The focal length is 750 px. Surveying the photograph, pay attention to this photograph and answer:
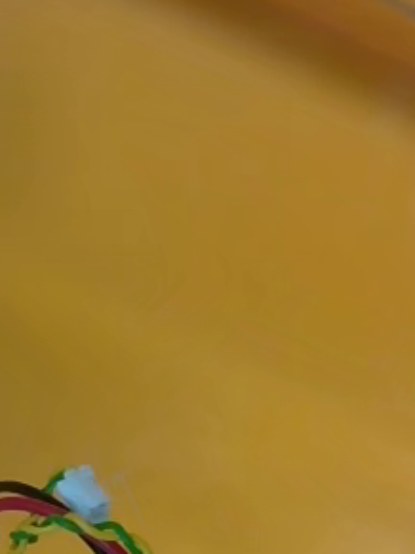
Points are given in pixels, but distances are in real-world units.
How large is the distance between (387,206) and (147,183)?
5.9cm

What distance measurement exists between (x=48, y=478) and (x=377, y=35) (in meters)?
0.15

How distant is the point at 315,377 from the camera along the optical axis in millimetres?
198

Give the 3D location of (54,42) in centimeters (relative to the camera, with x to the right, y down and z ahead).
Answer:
(-3.6, -5.4, 18.8)

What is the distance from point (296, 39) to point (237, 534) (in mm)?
134

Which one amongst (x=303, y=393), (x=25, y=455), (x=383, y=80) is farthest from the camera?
(x=25, y=455)

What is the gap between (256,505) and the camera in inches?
8.31

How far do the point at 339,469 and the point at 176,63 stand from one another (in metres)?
0.11

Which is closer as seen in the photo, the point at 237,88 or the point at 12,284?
the point at 237,88

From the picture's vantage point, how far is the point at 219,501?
21.3 cm

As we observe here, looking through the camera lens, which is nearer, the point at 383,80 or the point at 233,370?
the point at 383,80

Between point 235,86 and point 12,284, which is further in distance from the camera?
point 12,284

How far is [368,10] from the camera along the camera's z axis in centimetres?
16.8

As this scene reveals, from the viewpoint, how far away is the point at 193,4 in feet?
0.59

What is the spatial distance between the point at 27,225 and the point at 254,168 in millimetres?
61

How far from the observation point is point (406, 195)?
0.18 meters

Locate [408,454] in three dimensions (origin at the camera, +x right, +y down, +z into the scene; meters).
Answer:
(0.054, 0.048, 0.199)

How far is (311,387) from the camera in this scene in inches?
7.83

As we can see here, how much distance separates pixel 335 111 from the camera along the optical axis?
0.18 meters

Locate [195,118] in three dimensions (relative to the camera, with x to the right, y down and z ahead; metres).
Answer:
(-0.003, -0.037, 0.187)

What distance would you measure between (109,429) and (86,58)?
9.8 cm

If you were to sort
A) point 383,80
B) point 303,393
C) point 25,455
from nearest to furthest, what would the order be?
point 383,80
point 303,393
point 25,455

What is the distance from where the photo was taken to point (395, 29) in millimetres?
170
